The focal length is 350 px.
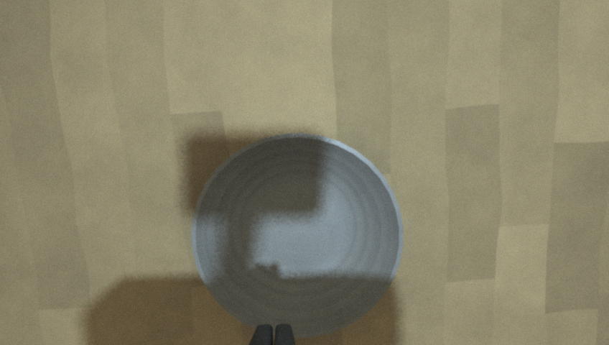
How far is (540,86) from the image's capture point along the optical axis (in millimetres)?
265

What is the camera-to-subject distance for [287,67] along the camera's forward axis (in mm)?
264

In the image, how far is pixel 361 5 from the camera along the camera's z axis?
25.8cm

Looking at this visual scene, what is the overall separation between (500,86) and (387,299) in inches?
7.39

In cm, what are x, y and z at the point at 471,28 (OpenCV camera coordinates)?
(12.2, -10.6, 25.9)

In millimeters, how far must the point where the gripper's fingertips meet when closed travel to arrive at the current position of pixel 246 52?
205

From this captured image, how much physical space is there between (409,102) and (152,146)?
7.86 inches

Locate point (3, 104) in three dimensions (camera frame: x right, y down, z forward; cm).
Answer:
(-22.9, -5.2, 26.9)

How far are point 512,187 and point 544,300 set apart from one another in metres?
0.100

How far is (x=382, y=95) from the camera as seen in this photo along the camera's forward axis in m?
0.266

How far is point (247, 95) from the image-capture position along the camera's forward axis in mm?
267

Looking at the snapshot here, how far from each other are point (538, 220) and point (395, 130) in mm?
134

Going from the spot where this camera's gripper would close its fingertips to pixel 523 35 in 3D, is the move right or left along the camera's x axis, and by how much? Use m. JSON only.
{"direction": "right", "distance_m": 0.171}

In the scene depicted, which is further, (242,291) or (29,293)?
(29,293)

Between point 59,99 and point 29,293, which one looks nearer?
point 59,99

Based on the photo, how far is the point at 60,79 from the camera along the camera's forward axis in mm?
267

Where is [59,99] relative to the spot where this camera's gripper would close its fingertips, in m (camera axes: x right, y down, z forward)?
(-0.176, -0.113, 0.145)

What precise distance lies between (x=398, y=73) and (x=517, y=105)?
0.308ft

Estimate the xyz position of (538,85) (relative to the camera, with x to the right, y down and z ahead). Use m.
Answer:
(0.175, -0.065, 0.265)

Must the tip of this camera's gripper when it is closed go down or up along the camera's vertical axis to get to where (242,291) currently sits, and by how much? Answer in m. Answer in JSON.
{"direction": "down", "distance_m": 0.033}

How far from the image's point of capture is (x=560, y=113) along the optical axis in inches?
10.53

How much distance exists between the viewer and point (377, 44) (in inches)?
10.29

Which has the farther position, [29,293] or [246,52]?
[29,293]

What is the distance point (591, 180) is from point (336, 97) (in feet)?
0.683

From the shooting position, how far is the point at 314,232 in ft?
0.911
